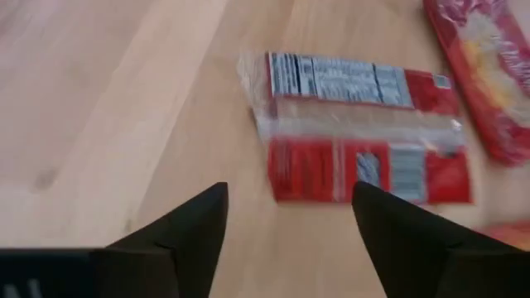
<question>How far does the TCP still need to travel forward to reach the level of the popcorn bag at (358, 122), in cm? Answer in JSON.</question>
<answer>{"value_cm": 8.8}</answer>
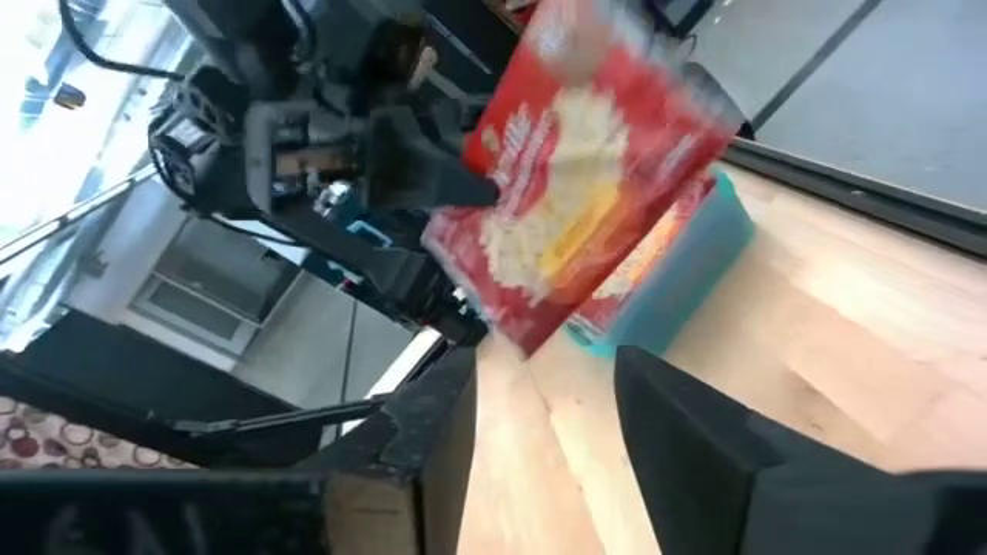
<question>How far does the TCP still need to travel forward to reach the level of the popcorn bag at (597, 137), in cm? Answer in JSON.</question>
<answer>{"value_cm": 11.8}</answer>
